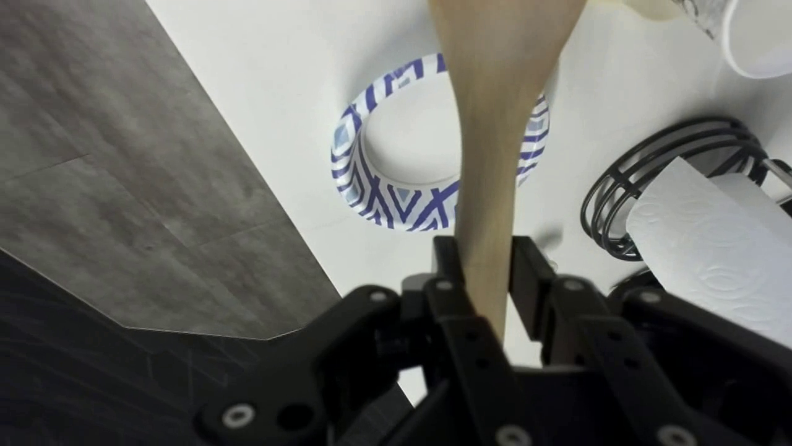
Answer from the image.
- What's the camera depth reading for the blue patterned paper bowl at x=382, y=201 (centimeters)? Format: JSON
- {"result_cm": 34.3}
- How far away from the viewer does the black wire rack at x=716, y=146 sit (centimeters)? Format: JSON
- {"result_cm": 36.7}
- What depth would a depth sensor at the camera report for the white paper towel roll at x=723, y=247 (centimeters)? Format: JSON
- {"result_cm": 32.7}
